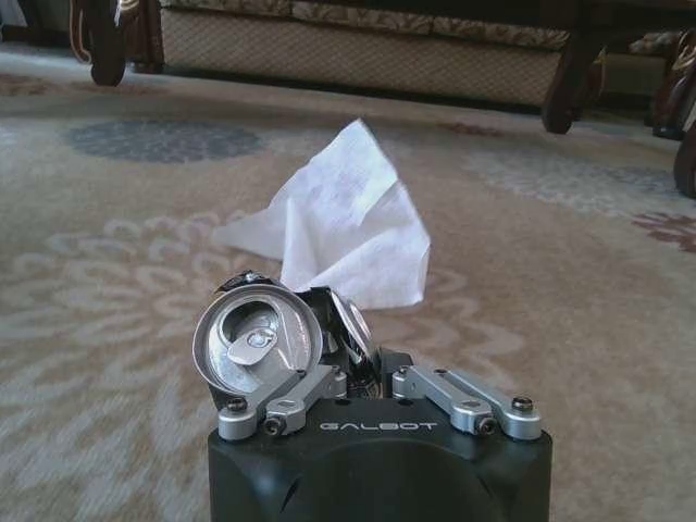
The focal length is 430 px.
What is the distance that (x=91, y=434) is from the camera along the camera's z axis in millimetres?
224

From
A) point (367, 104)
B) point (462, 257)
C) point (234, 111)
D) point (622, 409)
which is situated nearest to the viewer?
point (622, 409)

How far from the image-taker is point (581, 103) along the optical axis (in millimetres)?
1743

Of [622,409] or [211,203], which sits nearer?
[622,409]

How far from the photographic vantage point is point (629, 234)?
589 millimetres

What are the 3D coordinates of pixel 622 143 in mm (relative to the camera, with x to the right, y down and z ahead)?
(893, -387, 1354)

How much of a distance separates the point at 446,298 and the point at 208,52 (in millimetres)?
1749

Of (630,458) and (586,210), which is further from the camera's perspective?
(586,210)

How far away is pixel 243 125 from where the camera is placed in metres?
1.005

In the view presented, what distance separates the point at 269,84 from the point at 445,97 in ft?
2.507

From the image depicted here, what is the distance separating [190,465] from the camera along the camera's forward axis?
214 mm

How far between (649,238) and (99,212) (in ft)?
2.311

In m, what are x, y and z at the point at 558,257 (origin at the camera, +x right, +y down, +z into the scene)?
(0.250, -0.008, 0.495)

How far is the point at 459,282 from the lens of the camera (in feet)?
1.365

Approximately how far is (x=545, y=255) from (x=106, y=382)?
0.455 meters

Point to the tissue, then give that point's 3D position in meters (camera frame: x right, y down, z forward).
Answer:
[343,223], at (0.000, -0.035, 0.368)

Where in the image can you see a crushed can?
(262,338)

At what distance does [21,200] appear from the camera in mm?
493

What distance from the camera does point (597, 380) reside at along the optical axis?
1.002 feet
